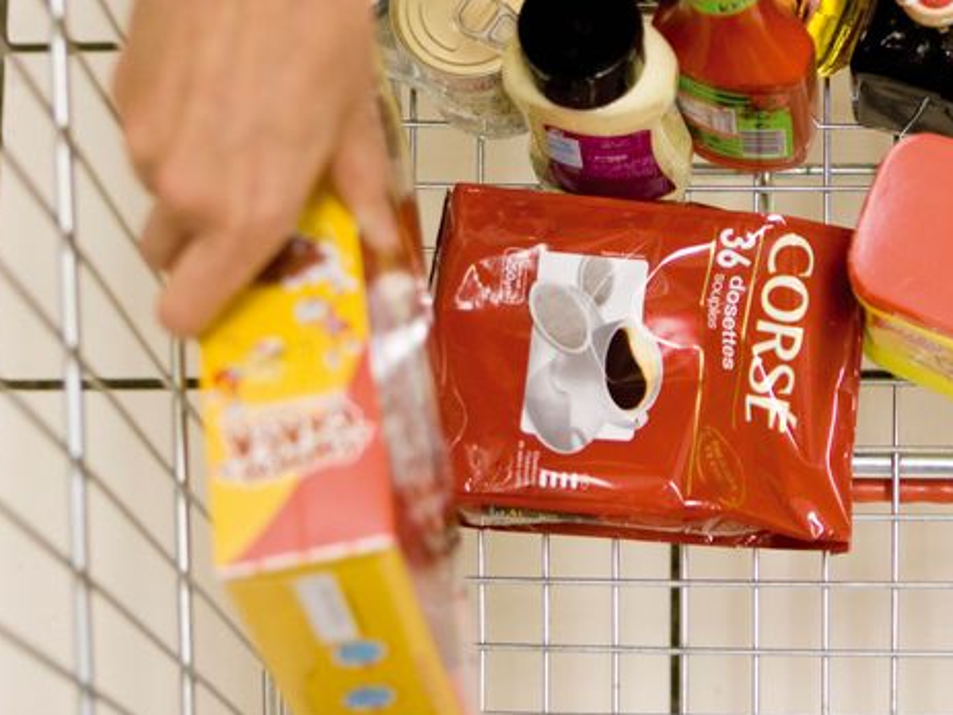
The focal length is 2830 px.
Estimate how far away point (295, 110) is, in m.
0.94
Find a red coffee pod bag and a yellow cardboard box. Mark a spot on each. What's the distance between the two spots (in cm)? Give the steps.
Red coffee pod bag: pixel (647, 367), depth ~ 117.5 cm
Yellow cardboard box: pixel (336, 522), depth ~ 92.5 cm
Difference in the image plane ~ 10.0 cm
Depth difference = 117.5 - 92.5 = 25.0 cm
Straight-line distance = sqrt(difference in the image plane**2 + depth difference**2) = sqrt(10.0**2 + 25.0**2) = 26.9 cm
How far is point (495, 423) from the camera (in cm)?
116.7
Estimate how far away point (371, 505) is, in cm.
92.6
